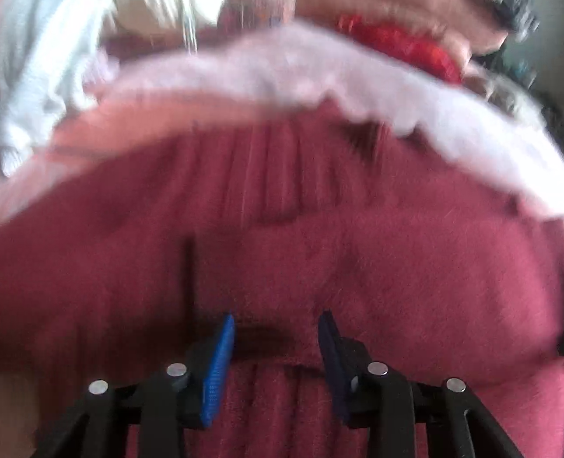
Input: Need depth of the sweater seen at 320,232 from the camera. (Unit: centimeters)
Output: 17 centimeters
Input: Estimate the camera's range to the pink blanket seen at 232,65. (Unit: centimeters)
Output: 31 centimeters
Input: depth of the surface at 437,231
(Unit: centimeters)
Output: 18 centimeters
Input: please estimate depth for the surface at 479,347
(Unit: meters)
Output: 0.13 meters
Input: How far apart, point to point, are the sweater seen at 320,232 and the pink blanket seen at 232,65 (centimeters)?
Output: 28 centimeters
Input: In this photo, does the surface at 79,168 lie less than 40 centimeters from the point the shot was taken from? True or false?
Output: true
